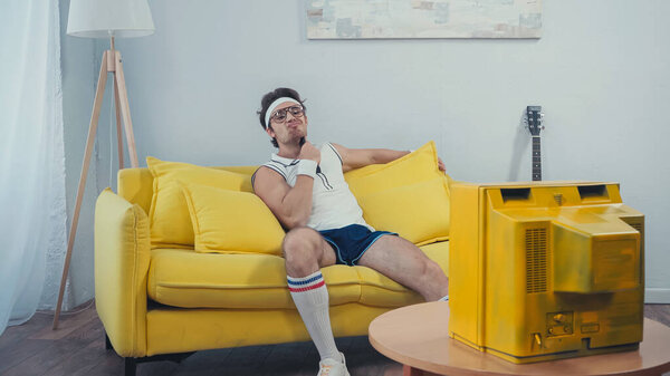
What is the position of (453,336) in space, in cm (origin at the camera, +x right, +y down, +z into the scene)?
(24, 30, 132)

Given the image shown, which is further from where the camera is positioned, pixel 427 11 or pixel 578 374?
pixel 427 11

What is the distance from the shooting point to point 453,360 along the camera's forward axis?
1.20m

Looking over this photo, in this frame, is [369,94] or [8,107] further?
[369,94]

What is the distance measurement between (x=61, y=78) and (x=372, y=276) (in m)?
1.93

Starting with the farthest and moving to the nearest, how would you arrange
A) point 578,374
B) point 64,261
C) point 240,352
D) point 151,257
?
point 64,261, point 240,352, point 151,257, point 578,374

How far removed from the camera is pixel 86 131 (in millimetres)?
3383

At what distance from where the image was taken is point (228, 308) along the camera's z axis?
2195mm

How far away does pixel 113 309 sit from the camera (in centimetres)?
213

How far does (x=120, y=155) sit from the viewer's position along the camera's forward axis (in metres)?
3.09

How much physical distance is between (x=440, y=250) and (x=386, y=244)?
0.25 meters

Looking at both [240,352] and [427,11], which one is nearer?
[240,352]

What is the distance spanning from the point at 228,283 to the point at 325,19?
1.68 m

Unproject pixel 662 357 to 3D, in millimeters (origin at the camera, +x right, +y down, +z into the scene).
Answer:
(606, 314, 1195)

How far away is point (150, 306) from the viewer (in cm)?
217

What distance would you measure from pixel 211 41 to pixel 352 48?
2.39ft

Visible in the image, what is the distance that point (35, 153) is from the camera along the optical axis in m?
2.92

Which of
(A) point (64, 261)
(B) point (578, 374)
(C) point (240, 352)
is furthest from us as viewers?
(A) point (64, 261)

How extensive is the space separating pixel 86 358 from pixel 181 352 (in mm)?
552

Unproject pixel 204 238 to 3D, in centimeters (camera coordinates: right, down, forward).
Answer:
(-48, 18, 236)

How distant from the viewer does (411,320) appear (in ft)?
4.79

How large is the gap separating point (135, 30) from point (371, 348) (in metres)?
1.78

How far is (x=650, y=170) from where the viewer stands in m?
3.35
